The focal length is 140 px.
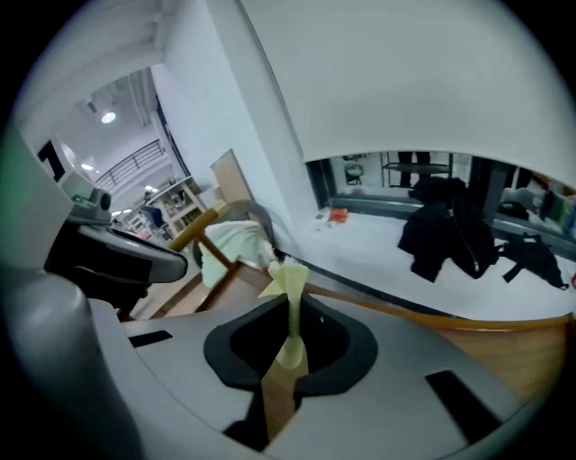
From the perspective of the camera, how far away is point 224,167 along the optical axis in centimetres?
94.8

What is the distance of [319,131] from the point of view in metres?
0.547

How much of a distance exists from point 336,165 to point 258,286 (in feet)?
3.289

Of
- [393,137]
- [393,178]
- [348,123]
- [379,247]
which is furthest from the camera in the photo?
[393,178]

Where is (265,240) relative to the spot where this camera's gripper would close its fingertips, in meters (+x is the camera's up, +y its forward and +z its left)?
(-0.014, 0.623, 0.146)

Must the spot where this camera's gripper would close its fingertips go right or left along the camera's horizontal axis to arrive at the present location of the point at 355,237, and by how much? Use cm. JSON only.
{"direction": "right", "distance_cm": 30.5}

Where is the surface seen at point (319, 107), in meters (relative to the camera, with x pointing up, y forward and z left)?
(0.521, 0.465, -0.112)

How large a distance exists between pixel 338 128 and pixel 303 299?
638 mm

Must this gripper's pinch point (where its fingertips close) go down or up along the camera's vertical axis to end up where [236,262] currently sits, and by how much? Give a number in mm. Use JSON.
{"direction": "down", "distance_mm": 26}

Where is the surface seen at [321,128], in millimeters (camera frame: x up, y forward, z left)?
(454, 527, -126)

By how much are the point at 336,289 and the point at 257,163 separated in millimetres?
887

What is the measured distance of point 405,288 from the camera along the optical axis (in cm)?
46.1

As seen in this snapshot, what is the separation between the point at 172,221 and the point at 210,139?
3.241 feet

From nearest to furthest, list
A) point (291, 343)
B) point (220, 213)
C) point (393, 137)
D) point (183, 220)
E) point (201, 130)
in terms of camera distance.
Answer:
point (291, 343), point (220, 213), point (393, 137), point (201, 130), point (183, 220)

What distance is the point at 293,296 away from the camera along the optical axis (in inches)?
3.84

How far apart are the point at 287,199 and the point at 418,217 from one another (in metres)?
0.620

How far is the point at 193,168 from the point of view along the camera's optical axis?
1.638 m

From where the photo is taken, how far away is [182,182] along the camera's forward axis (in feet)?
3.877

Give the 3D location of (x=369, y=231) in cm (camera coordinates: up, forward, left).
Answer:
(-1.6, 62.4, -37.4)

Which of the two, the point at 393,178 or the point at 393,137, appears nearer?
the point at 393,137

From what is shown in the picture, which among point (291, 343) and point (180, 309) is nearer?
point (291, 343)

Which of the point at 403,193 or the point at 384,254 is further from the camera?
the point at 403,193

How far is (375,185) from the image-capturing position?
1.291m

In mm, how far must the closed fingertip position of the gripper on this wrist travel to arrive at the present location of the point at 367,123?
602

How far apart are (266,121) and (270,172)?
249 mm

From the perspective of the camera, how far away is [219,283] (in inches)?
10.26

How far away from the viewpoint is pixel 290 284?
0.103 meters
